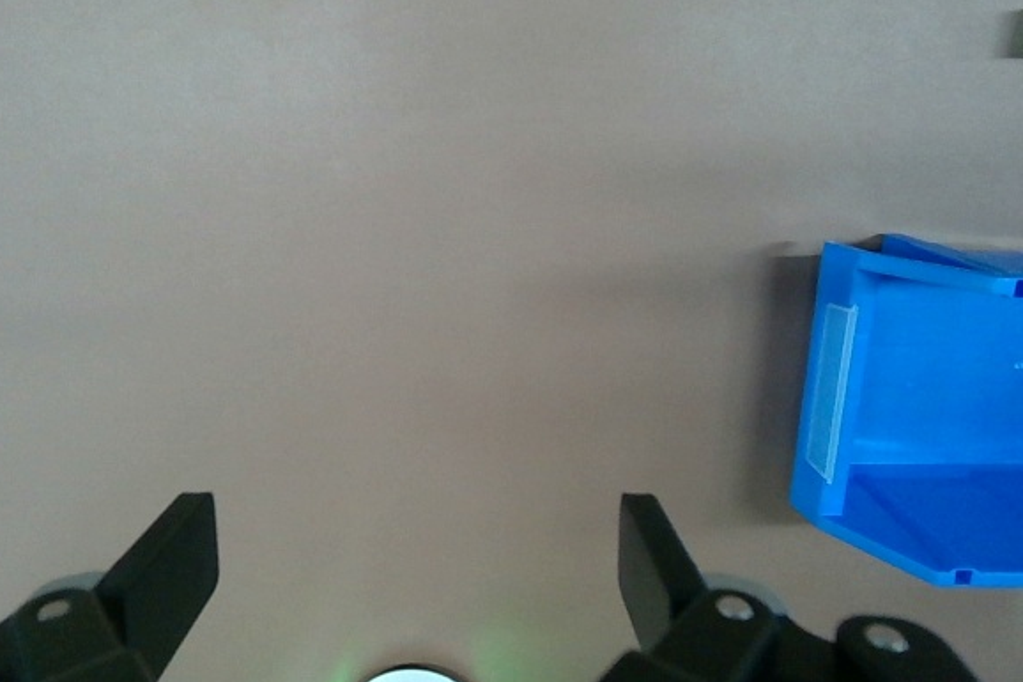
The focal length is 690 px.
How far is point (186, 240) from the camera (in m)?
0.60
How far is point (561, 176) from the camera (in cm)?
57.7
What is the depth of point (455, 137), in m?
0.57
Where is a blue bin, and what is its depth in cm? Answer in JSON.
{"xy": [910, 433], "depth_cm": 63.1}
